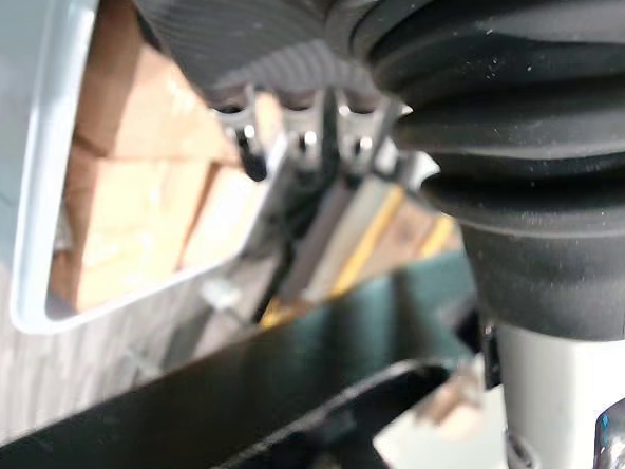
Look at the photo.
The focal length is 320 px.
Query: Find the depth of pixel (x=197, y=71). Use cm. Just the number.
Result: 11.0
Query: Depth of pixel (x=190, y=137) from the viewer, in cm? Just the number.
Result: 44.6
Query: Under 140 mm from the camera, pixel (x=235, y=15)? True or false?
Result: true
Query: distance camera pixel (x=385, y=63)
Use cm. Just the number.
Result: 6.7
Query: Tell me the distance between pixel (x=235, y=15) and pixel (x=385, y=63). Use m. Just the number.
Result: 0.045
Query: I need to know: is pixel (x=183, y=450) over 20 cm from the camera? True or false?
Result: false
